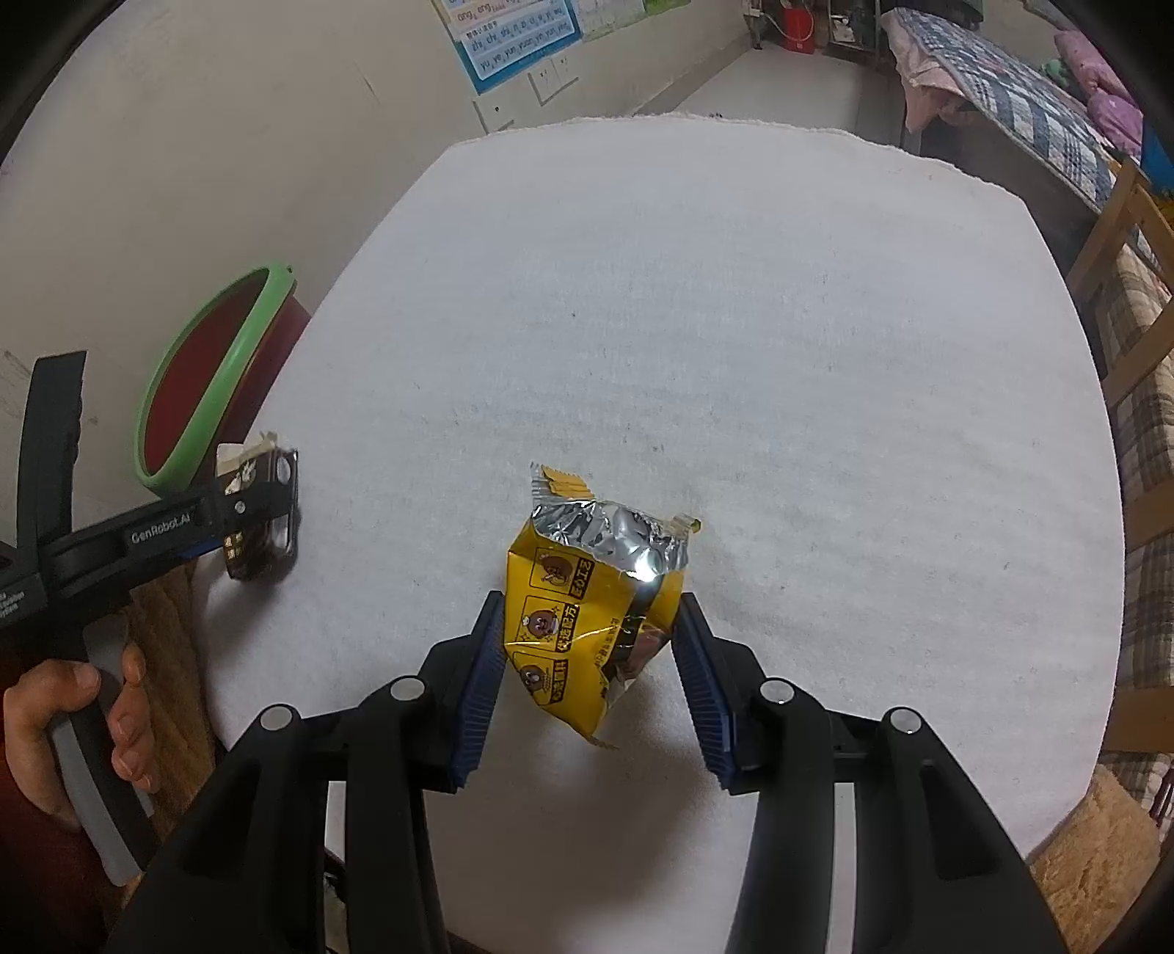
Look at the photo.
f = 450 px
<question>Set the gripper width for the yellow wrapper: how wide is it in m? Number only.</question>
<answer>0.043</answer>
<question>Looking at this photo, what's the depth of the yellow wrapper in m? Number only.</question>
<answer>0.106</answer>
